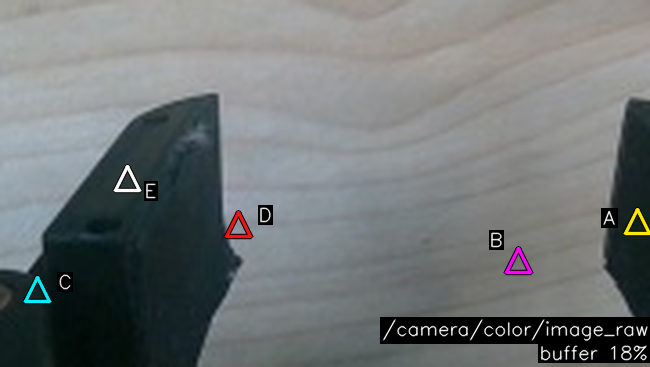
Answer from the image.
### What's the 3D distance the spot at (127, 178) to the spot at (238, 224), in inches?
Estimated: 2.1 inches.

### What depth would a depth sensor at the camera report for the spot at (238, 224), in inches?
It's about 5.4 inches away.

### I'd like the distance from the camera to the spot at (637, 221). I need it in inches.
3.8 inches or so.

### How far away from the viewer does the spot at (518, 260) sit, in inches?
5.3 inches from the camera.

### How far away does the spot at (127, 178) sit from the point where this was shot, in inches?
I'd estimate 3.3 inches.

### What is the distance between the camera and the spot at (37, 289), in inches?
Its depth is about 2.8 inches.

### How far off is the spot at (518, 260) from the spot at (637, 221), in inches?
It comes to 1.6 inches.

